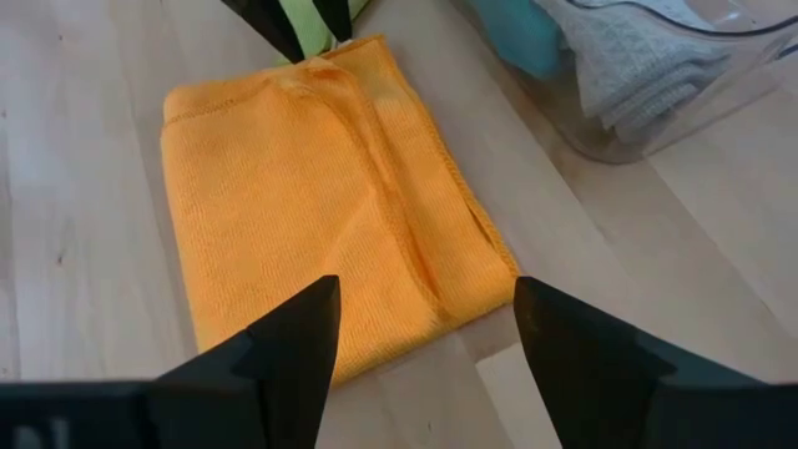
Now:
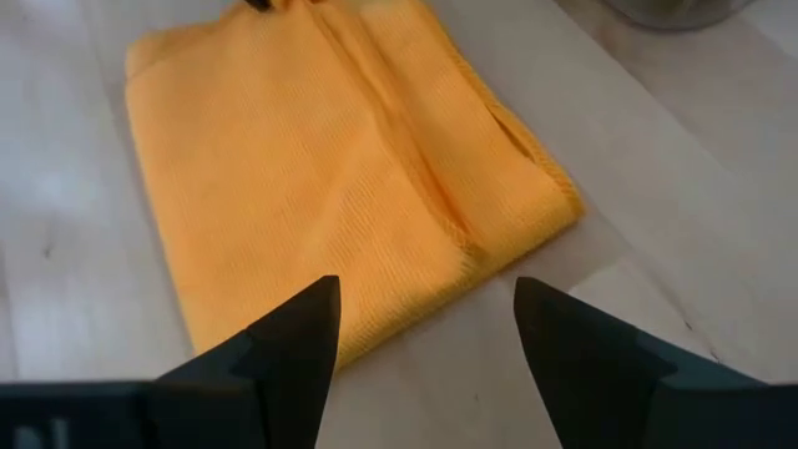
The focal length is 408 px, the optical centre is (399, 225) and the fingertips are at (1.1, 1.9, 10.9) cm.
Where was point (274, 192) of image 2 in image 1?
[285, 240]
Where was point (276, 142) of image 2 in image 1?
[290, 198]
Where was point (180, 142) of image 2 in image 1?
[207, 186]
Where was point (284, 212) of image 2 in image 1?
[292, 259]
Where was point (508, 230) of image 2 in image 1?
[468, 299]
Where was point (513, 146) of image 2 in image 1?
[480, 233]
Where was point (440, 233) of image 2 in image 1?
[418, 295]
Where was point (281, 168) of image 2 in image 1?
[292, 221]
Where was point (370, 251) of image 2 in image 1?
[361, 301]
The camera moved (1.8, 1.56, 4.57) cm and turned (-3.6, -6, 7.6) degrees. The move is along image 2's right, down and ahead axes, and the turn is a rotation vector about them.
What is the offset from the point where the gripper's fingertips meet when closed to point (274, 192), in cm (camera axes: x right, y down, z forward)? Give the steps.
In image 1: (285, 240)
Lens distortion: small
Without the rotation = (285, 240) rotated by (3.6, 6, -7.6) degrees = (331, 226)
Parallax in x = 331 - 274 = 57 px
Pixels from centre = 331 - 399 = -68 px
Depth = (focal length * move right - pixels from centre * move ahead) / parallax = (408 * 1.8 - (-68) * 4.57) / 57 = (734.4 - (-310.76)) / 57 = 1045.16 / 57 = 18.3 cm
Right of the camera = (x - centre x) * depth / focal length = (274 - 399) * 18.3 / 408 = -5.6 cm
Down from the camera = (y - centre y) * depth / focal length = (192 - 225) * 18.3 / 408 = -1.5 cm
Offset = (right, down, depth) - fingertips = (-5.6, -1.5, 18.3) - (1.1, 1.9, 10.9) = (-6.7, -3.4, 7.4) cm
Between the fingers? no
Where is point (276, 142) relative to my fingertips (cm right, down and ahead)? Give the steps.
In image 1: (290, 198)
Lens distortion: small
Without the rotation = (290, 198) rotated by (3.6, 6, -7.6) degrees = (330, 185)
Parallax in x = 330 - 276 = 54 px
Pixels from centre = 330 - 399 = -69 px
Depth = (focal length * move right - pixels from centre * move ahead) / parallax = (408 * 1.8 - (-69) * 4.57) / 54 = (734.4 - (-315.33)) / 54 = 1049.73 / 54 = 19.4 cm
Right of the camera = (x - centre x) * depth / focal length = (276 - 399) * 19.4 / 408 = -5.8 cm
Down from the camera = (y - centre y) * depth / focal length = (142 - 225) * 19.4 / 408 = -3.9 cm
Offset = (right, down, depth) - fingertips = (-5.8, -3.9, 19.4) - (1.1, 1.9, 10.9) = (-6.9, -5.8, 8.5) cm
Between the fingers? no
